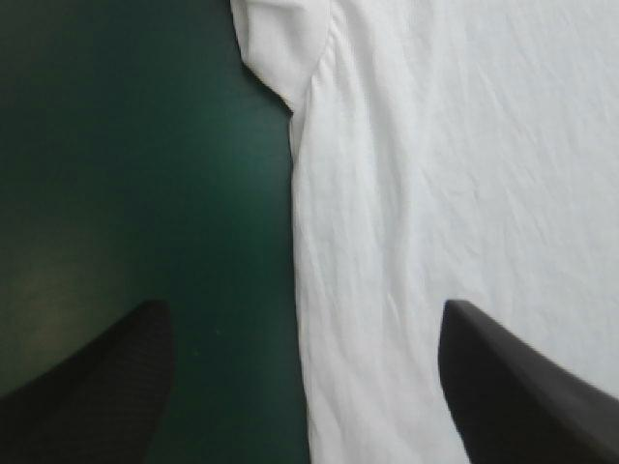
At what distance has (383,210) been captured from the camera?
215 millimetres

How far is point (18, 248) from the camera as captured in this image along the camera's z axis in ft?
0.691

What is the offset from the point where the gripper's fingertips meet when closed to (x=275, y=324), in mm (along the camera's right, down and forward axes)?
(-16, 22, 99)

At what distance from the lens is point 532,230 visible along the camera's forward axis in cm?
22.5

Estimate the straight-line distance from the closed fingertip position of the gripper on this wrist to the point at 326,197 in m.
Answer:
0.101

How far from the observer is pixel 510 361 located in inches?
3.43

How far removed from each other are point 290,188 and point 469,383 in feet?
0.442

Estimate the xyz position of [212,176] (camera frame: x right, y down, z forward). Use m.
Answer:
(-0.043, -0.015, 0.218)

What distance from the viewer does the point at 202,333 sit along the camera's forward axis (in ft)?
0.709

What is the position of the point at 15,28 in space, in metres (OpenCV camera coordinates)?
(-0.128, -0.079, 0.213)

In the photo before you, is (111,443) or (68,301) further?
(68,301)

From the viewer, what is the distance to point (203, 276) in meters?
0.217

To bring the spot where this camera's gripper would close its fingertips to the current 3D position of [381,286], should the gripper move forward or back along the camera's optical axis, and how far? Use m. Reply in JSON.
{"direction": "forward", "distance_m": 0.087}

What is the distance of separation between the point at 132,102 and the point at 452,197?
0.153 metres

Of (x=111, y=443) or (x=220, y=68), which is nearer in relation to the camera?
(x=111, y=443)

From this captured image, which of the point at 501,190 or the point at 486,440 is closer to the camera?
the point at 486,440

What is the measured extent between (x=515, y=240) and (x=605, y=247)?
1.81 inches

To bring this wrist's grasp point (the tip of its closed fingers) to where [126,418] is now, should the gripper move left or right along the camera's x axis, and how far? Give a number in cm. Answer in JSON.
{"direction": "left", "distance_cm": 3.6}

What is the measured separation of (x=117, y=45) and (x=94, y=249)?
0.092 m

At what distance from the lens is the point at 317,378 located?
8.37 inches

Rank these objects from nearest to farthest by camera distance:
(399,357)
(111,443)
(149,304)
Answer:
(111,443) < (149,304) < (399,357)

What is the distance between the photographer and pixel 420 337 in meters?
0.212

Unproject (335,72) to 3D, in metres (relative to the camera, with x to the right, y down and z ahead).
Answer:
(0.014, -0.064, 0.225)

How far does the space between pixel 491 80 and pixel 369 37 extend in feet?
0.203

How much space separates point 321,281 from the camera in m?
0.207

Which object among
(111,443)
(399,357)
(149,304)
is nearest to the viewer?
(111,443)

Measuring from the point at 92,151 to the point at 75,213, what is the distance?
0.093 feet
